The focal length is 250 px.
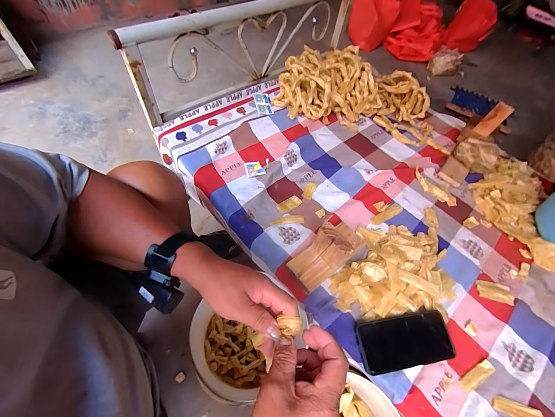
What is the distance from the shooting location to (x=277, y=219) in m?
0.54

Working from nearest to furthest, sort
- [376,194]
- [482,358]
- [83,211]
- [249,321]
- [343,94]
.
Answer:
[249,321] < [83,211] < [482,358] < [376,194] < [343,94]

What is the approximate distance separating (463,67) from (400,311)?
2.02m

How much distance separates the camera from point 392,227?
0.56m

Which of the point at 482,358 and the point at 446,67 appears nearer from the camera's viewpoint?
the point at 482,358

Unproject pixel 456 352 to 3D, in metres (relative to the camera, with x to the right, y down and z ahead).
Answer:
(0.310, 0.250, 0.433)

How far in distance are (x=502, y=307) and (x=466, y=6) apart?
7.025 feet

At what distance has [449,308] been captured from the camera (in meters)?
0.47

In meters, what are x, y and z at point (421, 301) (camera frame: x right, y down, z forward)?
(0.266, 0.172, 0.462)

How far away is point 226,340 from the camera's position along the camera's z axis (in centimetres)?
64.9

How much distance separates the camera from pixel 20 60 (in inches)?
41.18

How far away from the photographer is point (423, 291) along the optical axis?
0.47 meters

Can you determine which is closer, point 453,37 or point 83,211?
point 83,211

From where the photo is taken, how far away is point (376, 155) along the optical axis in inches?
27.29

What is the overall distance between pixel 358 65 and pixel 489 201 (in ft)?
1.62

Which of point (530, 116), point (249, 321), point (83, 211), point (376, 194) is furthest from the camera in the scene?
point (530, 116)

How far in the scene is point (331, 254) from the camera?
442 mm

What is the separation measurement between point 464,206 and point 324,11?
2.346 ft

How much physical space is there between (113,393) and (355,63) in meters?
0.86

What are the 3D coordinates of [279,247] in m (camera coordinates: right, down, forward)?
(0.003, 0.079, 0.507)

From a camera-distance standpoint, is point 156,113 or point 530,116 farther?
point 530,116

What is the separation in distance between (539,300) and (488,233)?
15.4 centimetres

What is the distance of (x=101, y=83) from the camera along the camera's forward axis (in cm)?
120.1
